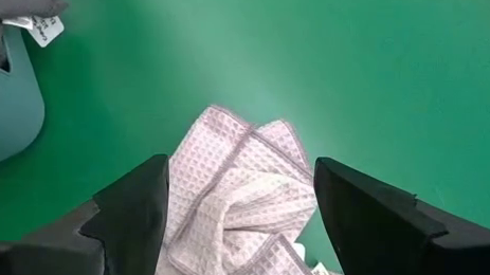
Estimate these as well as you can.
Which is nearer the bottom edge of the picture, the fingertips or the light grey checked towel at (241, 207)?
The light grey checked towel at (241, 207).
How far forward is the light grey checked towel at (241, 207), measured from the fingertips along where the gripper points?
0.142 metres.
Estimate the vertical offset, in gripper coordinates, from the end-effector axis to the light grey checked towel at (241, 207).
0.119 metres down.
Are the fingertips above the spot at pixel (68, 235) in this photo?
Yes.
